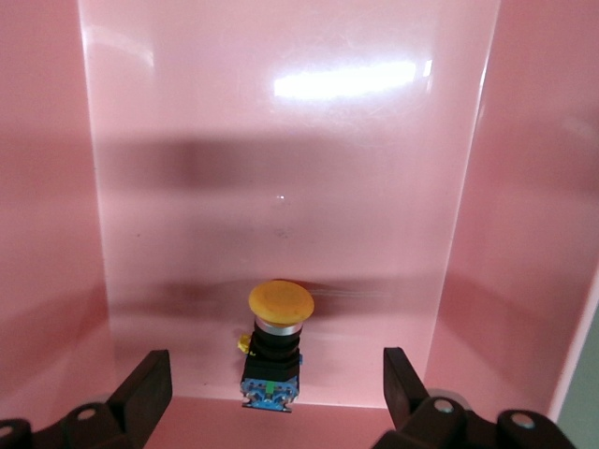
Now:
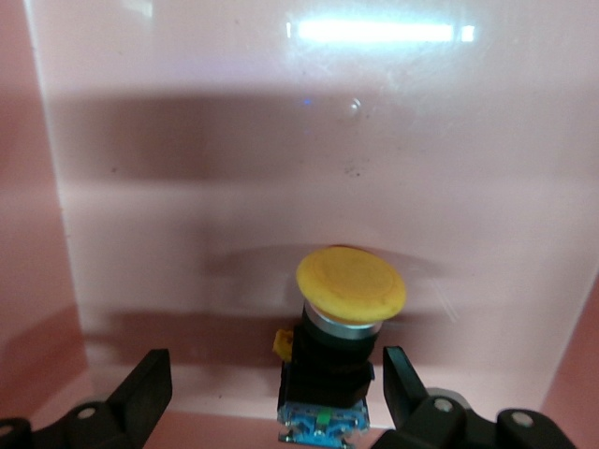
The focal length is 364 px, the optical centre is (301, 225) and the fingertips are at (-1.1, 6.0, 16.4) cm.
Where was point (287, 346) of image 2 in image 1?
[246, 344]
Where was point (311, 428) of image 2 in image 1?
[262, 397]
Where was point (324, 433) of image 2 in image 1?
[271, 400]
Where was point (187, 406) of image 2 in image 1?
[183, 391]
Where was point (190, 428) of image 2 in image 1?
[186, 407]
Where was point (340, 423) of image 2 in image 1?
[280, 392]
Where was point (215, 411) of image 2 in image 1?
[202, 395]
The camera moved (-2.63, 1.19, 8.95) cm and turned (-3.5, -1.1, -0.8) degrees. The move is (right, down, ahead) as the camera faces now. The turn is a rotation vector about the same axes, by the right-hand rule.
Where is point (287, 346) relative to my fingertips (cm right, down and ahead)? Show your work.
Match in image 1: (246, 344)
Lens distortion: small
Corrected for the turn = (246, 344) rotated by (3.5, 1.1, 0.8) degrees = (253, 319)
Shift in x = 253 − 287 = -34 px
Pixels from centre = 253 − 301 = -48 px
Depth = (focal length × move right − pixels from centre × move ahead) / shift = (364 × (-2.63) − (-48) × 8.95) / (-34) = (-957.32 − (-429.6)) / (-34) = -527.72 / (-34) = 15.5 cm
Right of the camera = (x − centre x) × depth / focal length = (287 − 301) × 15.5 / 364 = -0.6 cm
Down from the camera = (y − centre y) × depth / focal length = (346 − 225) × 15.5 / 364 = 5.2 cm
From the fingertips = (right, down, depth) − fingertips = (-0.6, 5.2, 15.5) − (-1.1, 6.0, 16.4) = (0.5, -0.8, -0.9) cm
Between the fingers? yes
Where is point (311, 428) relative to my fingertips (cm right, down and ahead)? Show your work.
Match in image 1: (262, 397)
Lens distortion: small
Corrected for the turn = (262, 397) rotated by (3.5, 1.1, 0.8) degrees = (268, 370)
Shift in y = 370 − 428 = -58 px
Pixels from centre = 370 − 225 = 145 px
Depth = (focal length × move down − pixels from centre × move ahead) / shift = (364 × 1.19 − 145 × 8.95) / (-58) = (433.16 − 1297.75) / (-58) = -864.59 / (-58) = 14.9 cm
Right of the camera = (x − centre x) × depth / focal length = (311 − 301) × 14.9 / 364 = 0.4 cm
Down from the camera = (y − centre y) × depth / focal length = (428 − 225) × 14.9 / 364 = 8.3 cm
From the fingertips = (right, down, depth) − fingertips = (0.4, 8.3, 14.9) − (-1.1, 6.0, 16.4) = (1.5, 2.3, -1.5) cm
Between the fingers? no
